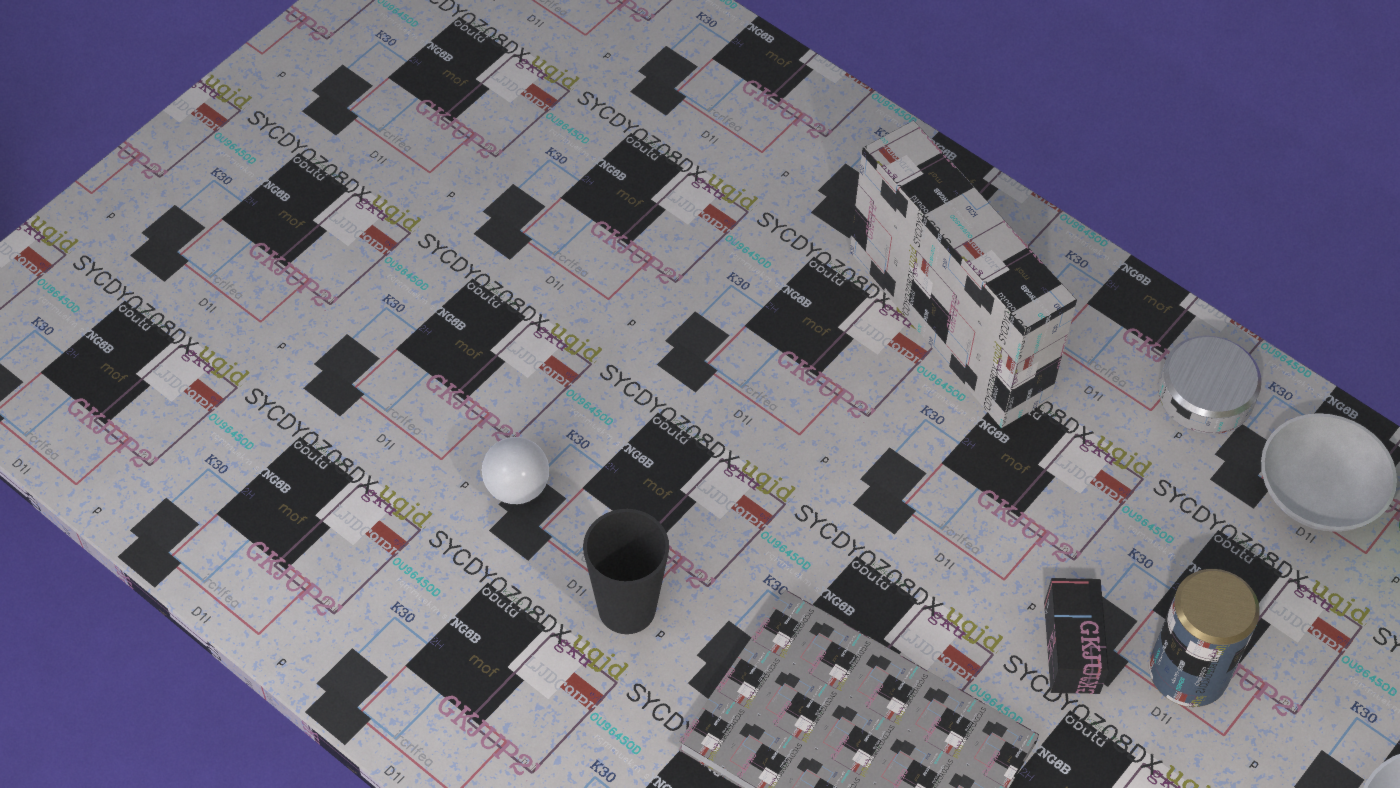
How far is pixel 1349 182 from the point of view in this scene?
3.019 m

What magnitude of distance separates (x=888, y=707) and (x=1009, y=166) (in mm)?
1234

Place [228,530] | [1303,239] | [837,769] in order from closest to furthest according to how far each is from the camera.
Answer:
[837,769]
[228,530]
[1303,239]

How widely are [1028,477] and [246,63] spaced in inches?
33.21

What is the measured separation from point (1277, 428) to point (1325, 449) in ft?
0.174

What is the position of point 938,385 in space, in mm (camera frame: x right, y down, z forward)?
(210, -7, 2122)

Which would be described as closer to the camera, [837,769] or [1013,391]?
[837,769]

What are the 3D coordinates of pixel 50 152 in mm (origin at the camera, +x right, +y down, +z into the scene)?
(-808, -301, 3006)

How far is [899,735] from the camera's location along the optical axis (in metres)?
1.924

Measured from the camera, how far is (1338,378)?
9.392 ft

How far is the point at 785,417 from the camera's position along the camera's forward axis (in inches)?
82.73

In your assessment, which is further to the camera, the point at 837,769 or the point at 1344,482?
the point at 1344,482

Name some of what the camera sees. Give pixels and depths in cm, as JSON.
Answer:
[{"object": "book", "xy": [846, 715], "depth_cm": 193.2}, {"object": "box", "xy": [960, 273], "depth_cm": 202.1}]

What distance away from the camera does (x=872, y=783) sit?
1901 mm

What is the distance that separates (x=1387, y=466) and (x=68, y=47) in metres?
1.814

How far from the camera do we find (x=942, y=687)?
76.65 inches

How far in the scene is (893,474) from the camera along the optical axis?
2.073 metres

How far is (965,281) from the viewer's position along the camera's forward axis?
79.53 inches
